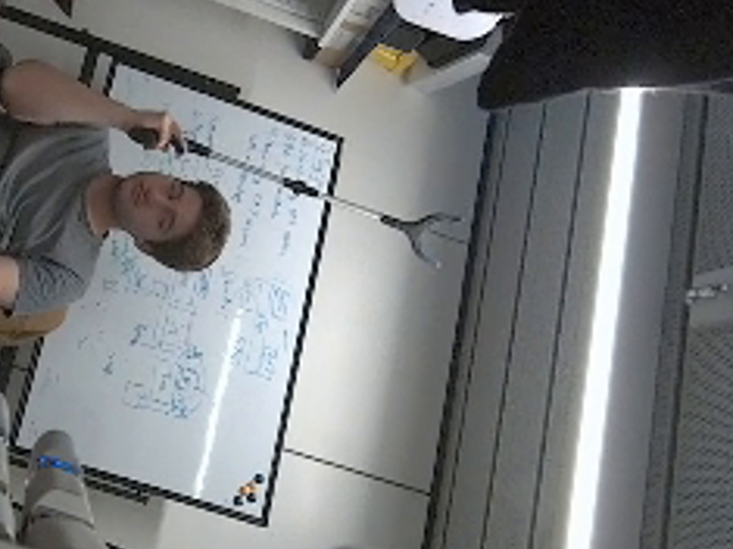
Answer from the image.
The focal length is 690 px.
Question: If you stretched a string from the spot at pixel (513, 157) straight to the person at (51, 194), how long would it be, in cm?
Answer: 177

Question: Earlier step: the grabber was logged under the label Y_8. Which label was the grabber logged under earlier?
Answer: The grabber was logged under the label Y_8.

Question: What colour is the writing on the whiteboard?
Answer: The writing on the whiteboard is mostly blue.

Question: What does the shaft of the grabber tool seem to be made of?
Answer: Shiny metal

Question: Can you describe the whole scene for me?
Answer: The view is turned sideways and shows a person in a grey T-shirt holding up a long reaching grabber in a room. Behind them is a whiteboard covered in handwriting with a few small round magnets in one corner. A bright strip light runs along the ceiling.

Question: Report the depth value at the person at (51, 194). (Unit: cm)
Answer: 128

